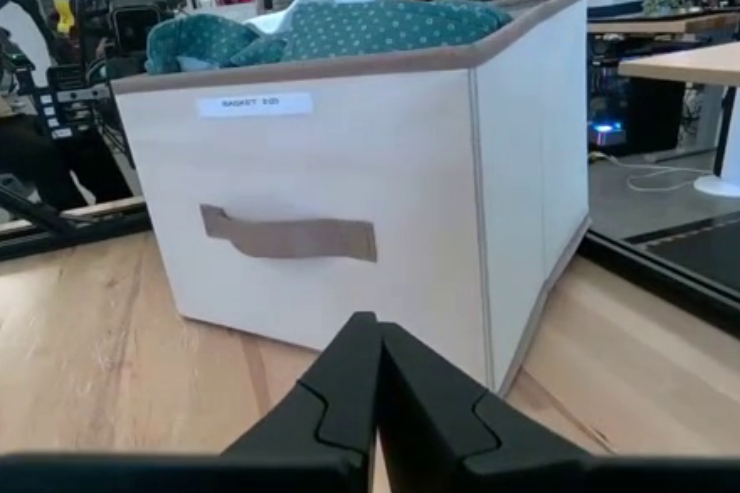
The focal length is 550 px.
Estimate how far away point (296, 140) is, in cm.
33.0
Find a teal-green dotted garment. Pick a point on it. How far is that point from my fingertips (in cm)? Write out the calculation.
Where the fingertips would meet: at (372, 358), depth ≈ 10.9 cm
Teal-green dotted garment: at (199, 42), depth ≈ 38.9 cm
Ahead = object depth - fingertip depth = 38.9 - 10.9 = 28.0 cm
Right of the fingertips ≈ -9.6 cm
Down from the fingertips ≈ -17.8 cm
Total distance = √(ahead² + right² + down²) = √(28.0² + (-9.6)² + (-17.8)²) = 34.5 cm
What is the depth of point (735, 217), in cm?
227.5
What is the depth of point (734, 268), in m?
1.91
